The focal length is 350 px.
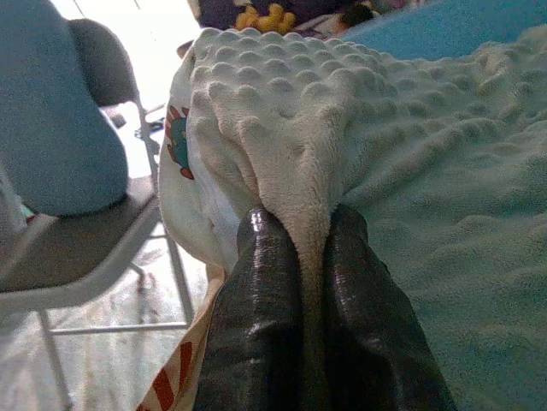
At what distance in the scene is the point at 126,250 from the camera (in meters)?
0.60

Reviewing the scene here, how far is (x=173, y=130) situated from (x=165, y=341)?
870 mm

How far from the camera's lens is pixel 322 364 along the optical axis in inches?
2.57

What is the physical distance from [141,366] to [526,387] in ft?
3.08

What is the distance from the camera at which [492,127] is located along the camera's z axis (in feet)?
0.47

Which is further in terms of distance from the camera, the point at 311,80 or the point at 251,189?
the point at 311,80

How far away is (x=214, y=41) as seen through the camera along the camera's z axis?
0.17 metres

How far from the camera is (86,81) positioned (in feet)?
2.12

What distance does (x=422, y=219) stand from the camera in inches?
4.19

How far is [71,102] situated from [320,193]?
2.266 feet

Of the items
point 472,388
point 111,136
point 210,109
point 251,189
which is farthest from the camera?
point 111,136

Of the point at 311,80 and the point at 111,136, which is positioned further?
the point at 111,136

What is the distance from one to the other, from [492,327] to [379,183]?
0.162ft

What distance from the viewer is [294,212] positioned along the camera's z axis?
0.08 m

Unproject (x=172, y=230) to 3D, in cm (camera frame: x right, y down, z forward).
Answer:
(-3.7, 0.9, 12.5)

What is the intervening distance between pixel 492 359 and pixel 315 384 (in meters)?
0.04

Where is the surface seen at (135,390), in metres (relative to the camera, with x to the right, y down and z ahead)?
(-0.329, 0.428, 0.810)

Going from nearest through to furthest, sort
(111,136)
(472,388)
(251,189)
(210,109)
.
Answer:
1. (472,388)
2. (251,189)
3. (210,109)
4. (111,136)

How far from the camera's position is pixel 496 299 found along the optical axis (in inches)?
3.26

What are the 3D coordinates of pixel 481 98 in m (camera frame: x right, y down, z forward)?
(0.095, -0.050, 0.162)

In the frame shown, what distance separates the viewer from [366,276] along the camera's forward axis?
0.06 metres

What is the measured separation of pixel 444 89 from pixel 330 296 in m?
0.14

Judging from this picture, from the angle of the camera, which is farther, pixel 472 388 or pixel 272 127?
pixel 272 127
